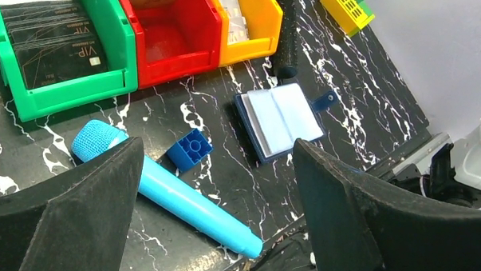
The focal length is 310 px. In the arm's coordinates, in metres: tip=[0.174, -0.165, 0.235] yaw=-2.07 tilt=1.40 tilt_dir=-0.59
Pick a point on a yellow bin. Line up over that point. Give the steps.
Yellow bin: at (262, 11)
Spot straight below the gripper: (114, 216)
Offset right in the image ≈ 0.157 m
Offset up in the image ≈ 0.307 m
Image right, in the arm's axes = (cos(yaw), sin(yaw)) = (cos(-2.07), sin(-2.07)) = (-0.479, -0.878)
Image up, in the arm's axes = (-sin(yaw), cos(yaw)) = (0.878, -0.479)
Move = offset right × image right + offset up × image up = 0.157 × (-0.479, -0.878) + 0.307 × (0.878, -0.479) = (0.194, -0.285) m
New position = tip + move = (0.174, -0.165) + (0.194, -0.285) = (0.368, -0.450) m
Length of the move = √(0.194² + (-0.285)²) = 0.345 m
Lined up already (within 0.02 m)? 0.345 ≥ 0.02, so no
